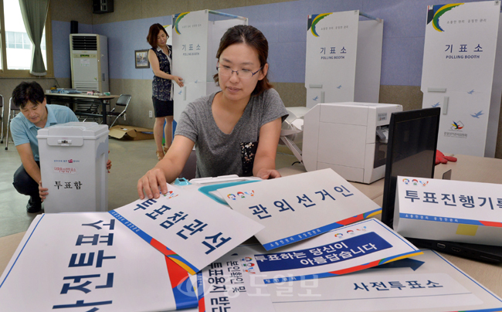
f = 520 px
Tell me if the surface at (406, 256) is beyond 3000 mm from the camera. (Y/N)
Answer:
N.
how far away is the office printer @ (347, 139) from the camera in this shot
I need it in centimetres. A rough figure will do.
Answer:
218
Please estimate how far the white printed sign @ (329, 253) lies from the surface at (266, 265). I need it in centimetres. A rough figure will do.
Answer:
18
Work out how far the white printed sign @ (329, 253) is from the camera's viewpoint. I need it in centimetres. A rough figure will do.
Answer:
139
